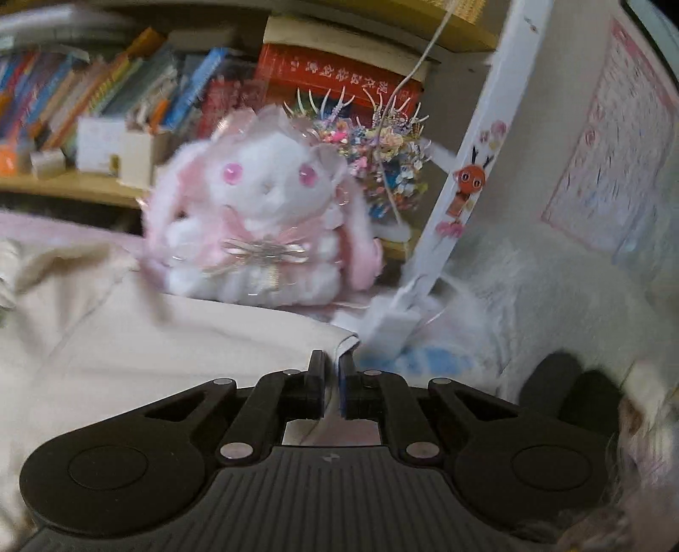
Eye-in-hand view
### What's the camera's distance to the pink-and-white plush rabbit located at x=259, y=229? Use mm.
252mm

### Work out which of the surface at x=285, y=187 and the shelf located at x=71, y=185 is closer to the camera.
the surface at x=285, y=187

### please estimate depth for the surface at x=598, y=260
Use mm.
749mm

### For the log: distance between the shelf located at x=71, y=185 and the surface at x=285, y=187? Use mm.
315mm

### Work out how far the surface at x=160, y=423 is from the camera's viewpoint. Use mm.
61mm

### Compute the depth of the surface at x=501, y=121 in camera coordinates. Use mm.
274mm

